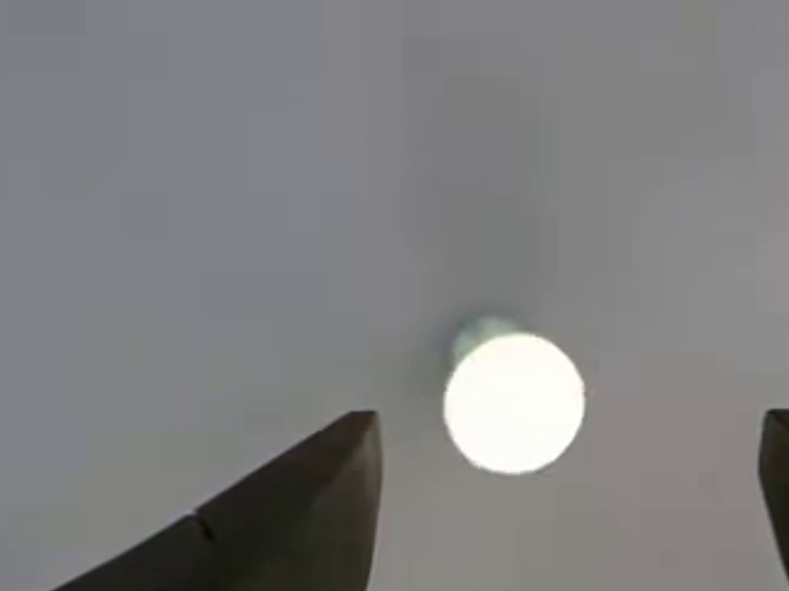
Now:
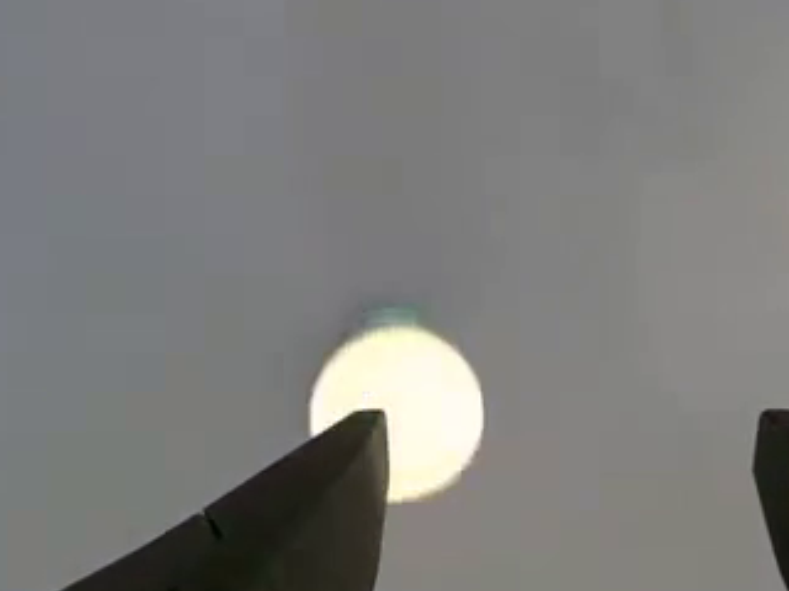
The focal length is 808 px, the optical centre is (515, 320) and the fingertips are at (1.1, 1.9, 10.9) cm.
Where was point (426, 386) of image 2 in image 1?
[533, 388]
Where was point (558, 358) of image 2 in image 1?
[634, 360]
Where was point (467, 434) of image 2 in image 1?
[564, 432]
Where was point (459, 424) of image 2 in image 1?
[557, 423]
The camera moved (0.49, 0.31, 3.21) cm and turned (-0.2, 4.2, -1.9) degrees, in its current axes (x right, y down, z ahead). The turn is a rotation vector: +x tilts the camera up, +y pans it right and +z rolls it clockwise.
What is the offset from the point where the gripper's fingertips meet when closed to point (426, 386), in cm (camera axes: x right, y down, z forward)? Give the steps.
Match in image 1: (533, 388)
Lens distortion: small
Without the rotation = (533, 388) rotated by (0.2, -4.2, 1.9) degrees = (472, 385)
Disparity in x = 472 - 426 = 46 px
Pixels from centre = 472 - 515 = -43 px
Depth = (focal length * move right - pixels from centre * move ahead) / disparity = (808 * 0.49 - (-43) * 3.21) / 46 = (395.92 - (-138.03)) / 46 = 533.95 / 46 = 11.6 cm
Right of the camera = (x - centre x) * depth / focal length = (426 - 515) * 11.6 / 808 = -1.3 cm
Down from the camera = (y - centre y) * depth / focal length = (386 - 320) * 11.6 / 808 = 0.9 cm
Offset = (right, down, depth) - fingertips = (-1.3, 0.9, 11.6) - (1.1, 1.9, 10.9) = (-2.4, -1.0, 0.7) cm
Between the fingers? maybe
